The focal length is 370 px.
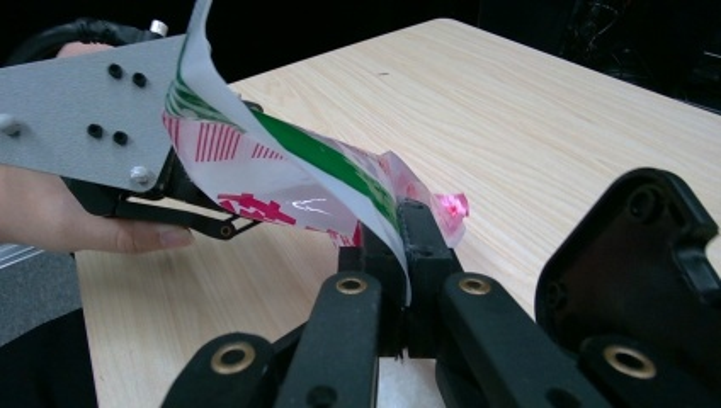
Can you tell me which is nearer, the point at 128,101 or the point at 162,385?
the point at 128,101

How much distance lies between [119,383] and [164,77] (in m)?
0.20

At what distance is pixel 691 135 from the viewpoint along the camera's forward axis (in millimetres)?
372

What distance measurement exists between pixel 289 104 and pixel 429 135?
175 millimetres

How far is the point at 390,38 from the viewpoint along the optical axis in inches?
22.88

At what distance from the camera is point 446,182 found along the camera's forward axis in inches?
13.20

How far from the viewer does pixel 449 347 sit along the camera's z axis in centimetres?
7.4

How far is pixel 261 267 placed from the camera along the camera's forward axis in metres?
0.28

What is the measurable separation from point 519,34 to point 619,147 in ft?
4.15

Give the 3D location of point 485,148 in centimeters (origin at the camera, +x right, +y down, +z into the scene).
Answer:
(12.5, -5.5, 36.9)

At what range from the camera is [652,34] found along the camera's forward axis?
4.842ft

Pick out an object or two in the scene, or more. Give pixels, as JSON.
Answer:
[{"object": "bag", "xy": [281, 169]}]

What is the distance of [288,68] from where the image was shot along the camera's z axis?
0.52m

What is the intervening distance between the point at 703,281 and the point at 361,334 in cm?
7.7

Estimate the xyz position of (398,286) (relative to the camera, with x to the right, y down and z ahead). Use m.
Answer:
(0.008, 0.018, 0.080)

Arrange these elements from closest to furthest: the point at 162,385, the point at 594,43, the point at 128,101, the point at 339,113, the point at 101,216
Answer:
the point at 128,101 → the point at 101,216 → the point at 162,385 → the point at 339,113 → the point at 594,43

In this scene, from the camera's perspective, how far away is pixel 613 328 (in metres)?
0.11
